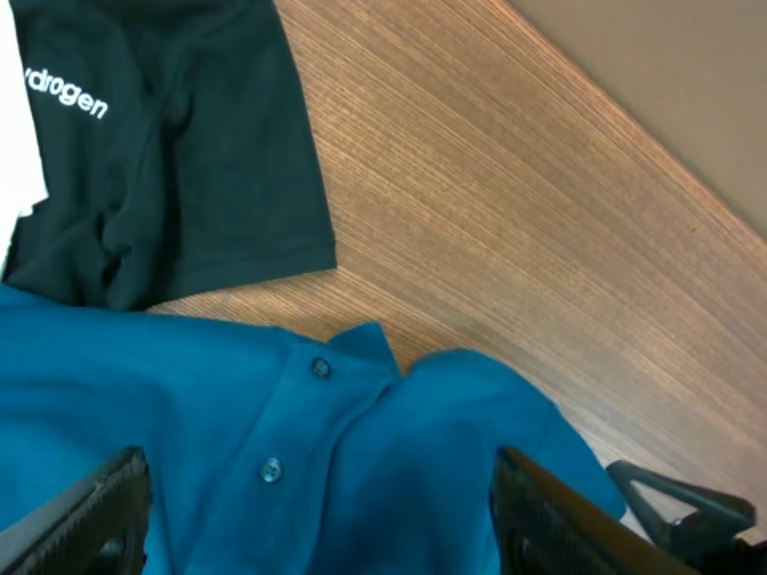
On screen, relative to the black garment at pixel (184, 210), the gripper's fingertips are lower.
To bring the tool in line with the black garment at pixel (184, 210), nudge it left.
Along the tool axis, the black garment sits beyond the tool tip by 0.216 metres.
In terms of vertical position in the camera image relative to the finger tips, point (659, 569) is further down.
